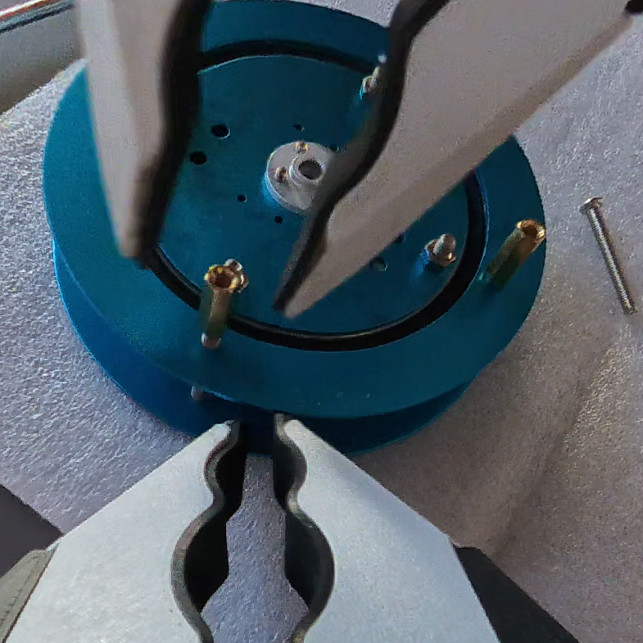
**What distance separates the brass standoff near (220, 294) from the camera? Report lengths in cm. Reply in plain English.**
The estimated depth of the brass standoff near (220, 294) from the camera is 13.4 cm.

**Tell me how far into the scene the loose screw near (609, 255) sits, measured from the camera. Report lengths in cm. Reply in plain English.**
The loose screw near (609, 255) lies at roughly 21.0 cm from the camera.

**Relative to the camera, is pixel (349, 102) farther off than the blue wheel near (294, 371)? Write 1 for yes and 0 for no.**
1

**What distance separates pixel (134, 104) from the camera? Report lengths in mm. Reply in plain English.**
The distance between the lens and pixel (134, 104) is 100 mm.

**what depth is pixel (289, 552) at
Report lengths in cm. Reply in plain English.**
Along the camera's viewing axis, pixel (289, 552) is 10.2 cm out.

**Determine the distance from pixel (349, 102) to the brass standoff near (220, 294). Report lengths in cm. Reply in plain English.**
The straight-line distance between pixel (349, 102) and the brass standoff near (220, 294) is 7.7 cm.

